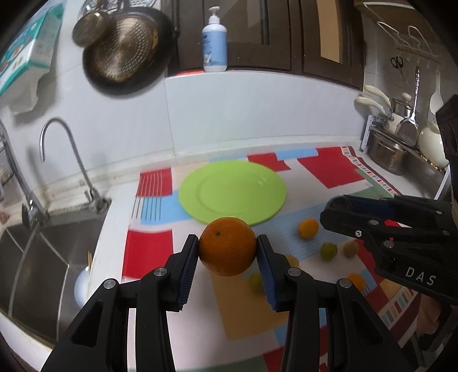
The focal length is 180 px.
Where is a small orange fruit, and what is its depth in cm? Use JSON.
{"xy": [228, 240], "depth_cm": 10.0}
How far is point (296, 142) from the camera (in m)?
0.49
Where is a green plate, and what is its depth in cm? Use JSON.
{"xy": [247, 191], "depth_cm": 36.8}
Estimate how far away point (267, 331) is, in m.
0.16
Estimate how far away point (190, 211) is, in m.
0.31
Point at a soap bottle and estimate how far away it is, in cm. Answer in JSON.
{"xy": [215, 58], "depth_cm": 32.1}
